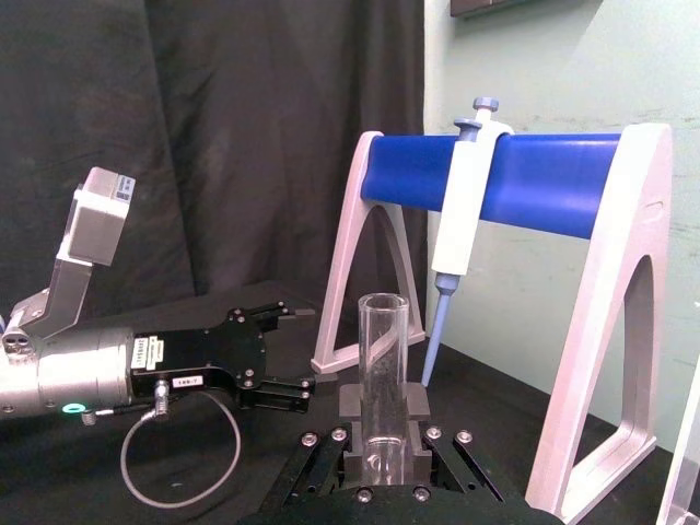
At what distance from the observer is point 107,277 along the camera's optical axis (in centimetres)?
66.3

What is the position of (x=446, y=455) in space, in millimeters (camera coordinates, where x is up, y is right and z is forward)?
(-60, 30, 134)

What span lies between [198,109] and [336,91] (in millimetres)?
247

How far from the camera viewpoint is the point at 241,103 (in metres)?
0.71

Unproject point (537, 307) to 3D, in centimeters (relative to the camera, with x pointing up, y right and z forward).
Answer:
(-8.4, 35.3, 80.5)

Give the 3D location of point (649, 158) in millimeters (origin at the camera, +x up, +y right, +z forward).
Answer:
(61, 173, 246)

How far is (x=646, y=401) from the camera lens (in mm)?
351

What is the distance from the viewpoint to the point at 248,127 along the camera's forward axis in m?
0.72

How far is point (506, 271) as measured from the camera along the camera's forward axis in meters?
0.84

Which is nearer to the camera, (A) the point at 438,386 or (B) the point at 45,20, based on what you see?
(A) the point at 438,386

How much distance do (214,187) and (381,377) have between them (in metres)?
0.65

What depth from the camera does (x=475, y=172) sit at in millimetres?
325

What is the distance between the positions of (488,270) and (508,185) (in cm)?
57.1

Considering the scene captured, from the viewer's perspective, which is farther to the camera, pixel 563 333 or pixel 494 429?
pixel 563 333

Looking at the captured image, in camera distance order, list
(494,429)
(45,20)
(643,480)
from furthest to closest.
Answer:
(45,20) → (494,429) → (643,480)

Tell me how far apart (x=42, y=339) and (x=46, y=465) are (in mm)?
177

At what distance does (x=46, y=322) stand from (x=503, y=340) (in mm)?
811

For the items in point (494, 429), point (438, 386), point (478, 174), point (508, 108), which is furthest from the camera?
point (508, 108)

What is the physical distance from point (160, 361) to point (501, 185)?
0.940 feet

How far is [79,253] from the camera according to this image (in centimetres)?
23.4

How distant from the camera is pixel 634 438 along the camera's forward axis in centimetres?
37.1

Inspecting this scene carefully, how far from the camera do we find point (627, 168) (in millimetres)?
252

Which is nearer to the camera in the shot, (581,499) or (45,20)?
(581,499)
